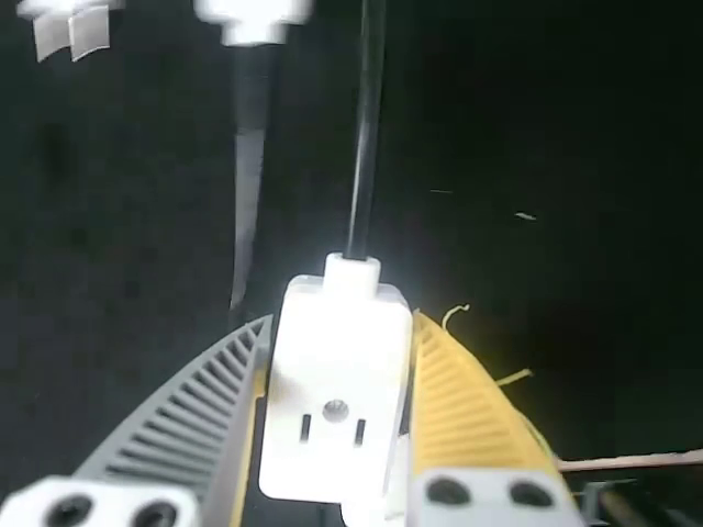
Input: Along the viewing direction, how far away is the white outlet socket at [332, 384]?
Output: 12 cm
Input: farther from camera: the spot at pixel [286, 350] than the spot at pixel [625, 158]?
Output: no
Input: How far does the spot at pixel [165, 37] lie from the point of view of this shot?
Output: 19 cm
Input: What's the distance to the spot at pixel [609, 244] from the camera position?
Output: 22 cm
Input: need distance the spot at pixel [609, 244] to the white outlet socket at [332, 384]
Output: 16 cm
